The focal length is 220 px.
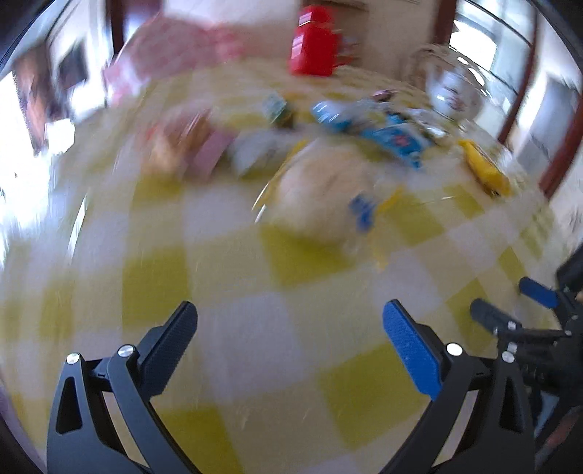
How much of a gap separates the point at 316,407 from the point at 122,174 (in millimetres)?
329

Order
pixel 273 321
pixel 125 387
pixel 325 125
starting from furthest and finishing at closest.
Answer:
1. pixel 325 125
2. pixel 273 321
3. pixel 125 387

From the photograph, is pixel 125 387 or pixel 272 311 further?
pixel 272 311

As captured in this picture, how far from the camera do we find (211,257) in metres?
0.160

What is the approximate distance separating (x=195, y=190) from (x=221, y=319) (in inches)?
5.08

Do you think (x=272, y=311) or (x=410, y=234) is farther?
(x=410, y=234)

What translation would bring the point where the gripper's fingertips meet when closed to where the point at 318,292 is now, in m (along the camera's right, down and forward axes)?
(0.019, 0.001, 0.020)

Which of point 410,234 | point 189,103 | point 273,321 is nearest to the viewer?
point 273,321

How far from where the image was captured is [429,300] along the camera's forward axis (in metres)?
0.156

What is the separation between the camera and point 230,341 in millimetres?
124

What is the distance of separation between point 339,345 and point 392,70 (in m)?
1.553

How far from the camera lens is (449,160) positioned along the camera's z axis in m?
0.310

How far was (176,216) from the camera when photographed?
18.1 centimetres

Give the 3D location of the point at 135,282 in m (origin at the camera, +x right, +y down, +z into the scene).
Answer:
(-0.119, 0.033, 0.140)

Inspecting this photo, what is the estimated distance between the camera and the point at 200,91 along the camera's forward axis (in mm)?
478

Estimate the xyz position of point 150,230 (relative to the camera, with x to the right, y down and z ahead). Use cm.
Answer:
(-12.3, -0.8, 17.0)

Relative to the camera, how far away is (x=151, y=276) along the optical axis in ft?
0.473

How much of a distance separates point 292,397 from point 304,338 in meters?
0.039

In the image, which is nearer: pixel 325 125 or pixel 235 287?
pixel 235 287

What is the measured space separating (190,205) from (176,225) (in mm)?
25

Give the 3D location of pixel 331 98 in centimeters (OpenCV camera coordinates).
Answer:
(9.7, -33.6, 45.5)

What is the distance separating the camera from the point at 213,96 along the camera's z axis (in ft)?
1.461

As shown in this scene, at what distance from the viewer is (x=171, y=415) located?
8.8 cm

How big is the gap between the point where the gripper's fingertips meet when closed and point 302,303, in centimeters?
1.8

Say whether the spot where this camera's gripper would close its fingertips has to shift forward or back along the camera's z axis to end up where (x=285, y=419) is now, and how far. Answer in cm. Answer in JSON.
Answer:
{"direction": "back", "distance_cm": 3.4}

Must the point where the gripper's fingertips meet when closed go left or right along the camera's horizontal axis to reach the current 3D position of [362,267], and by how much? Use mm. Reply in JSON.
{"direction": "right", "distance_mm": 56}

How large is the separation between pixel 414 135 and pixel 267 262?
9.14 inches
